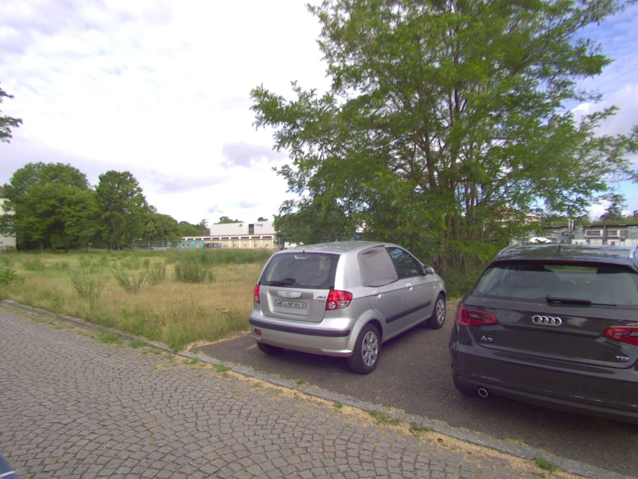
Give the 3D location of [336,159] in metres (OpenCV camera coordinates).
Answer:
(0.34, -1.56, 8.20)

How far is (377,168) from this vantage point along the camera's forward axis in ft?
25.7

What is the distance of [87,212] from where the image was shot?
198 feet

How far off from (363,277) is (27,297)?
984cm

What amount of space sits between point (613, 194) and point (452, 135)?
734cm

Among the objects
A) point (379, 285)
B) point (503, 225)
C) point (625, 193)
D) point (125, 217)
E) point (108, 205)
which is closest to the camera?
point (379, 285)

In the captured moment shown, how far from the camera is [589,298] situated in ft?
9.99

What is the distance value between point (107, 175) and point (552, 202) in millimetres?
54876

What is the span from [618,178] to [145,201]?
177 feet

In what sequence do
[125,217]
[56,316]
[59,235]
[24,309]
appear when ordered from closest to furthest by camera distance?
[56,316] < [24,309] < [125,217] < [59,235]

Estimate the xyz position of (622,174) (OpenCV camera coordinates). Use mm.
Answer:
(9048, -1889, 12683)

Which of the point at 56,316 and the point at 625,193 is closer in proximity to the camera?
the point at 56,316

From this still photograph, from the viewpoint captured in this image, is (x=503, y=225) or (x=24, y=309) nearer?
(x=24, y=309)

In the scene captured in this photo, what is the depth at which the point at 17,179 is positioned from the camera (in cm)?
7509

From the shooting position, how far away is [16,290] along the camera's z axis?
12.1m

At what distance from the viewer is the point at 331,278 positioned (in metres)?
4.94

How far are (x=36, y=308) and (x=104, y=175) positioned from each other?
5093 cm

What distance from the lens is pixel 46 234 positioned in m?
63.7

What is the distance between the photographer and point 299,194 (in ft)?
39.5

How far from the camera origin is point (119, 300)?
10.2 meters

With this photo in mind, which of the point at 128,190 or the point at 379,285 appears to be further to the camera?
the point at 128,190

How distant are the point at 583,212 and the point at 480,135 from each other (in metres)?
3.52

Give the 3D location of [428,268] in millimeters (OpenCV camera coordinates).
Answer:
(1622, 412, 6139)
